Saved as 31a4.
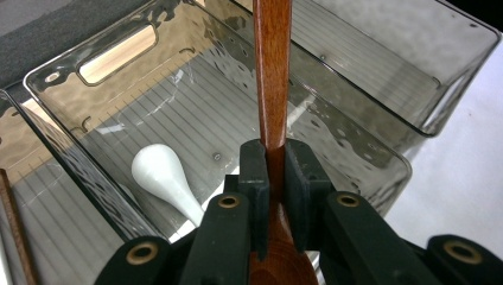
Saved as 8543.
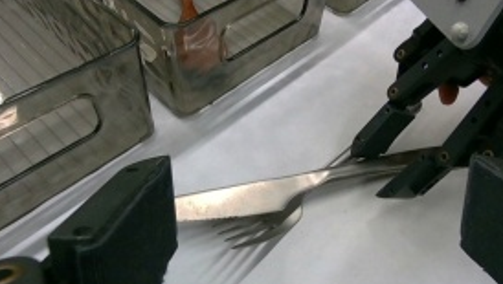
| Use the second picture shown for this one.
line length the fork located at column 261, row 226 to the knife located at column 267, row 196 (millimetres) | 18 |
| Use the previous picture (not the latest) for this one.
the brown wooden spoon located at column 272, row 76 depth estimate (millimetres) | 87 |
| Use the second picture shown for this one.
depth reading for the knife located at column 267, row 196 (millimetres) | 226 |
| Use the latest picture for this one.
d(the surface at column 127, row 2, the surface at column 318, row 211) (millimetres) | 162 |
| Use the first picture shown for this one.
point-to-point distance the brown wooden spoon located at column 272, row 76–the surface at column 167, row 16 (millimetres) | 217 |
